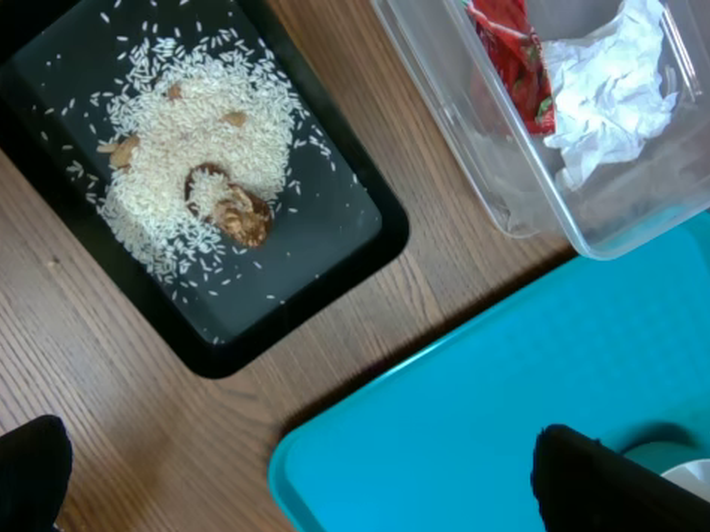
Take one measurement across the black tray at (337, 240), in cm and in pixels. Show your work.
Actual size: about 19.9 cm
Edge pixels: (73, 231), (293, 46)
Size in pixels = sqrt((293 - 73)^2 + (231 - 46)^2) = 287 px
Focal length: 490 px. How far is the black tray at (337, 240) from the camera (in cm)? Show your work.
Depth = focal length * actual size / size in pixels = 490 * 19.9 / 287 = 34.0 cm
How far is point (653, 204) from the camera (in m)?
0.303
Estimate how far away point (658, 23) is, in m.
0.329
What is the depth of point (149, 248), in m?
0.355
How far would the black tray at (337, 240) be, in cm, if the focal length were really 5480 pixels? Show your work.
Depth = focal length * actual size / size in pixels = 5480 * 19.9 / 287 = 380.0 cm
